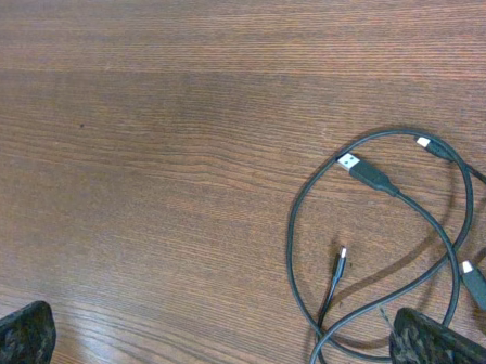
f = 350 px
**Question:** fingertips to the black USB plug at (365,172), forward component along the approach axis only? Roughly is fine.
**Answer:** 18 centimeters in the pointing direction.

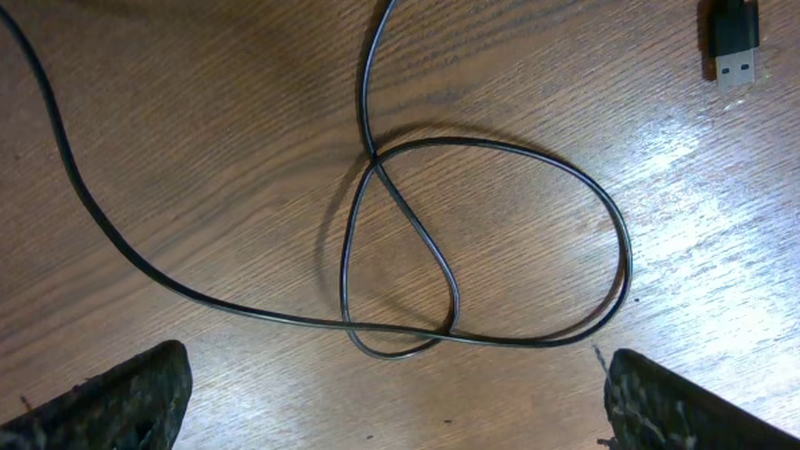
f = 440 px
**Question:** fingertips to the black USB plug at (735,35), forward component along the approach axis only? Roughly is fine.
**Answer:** 11 centimeters in the pointing direction.

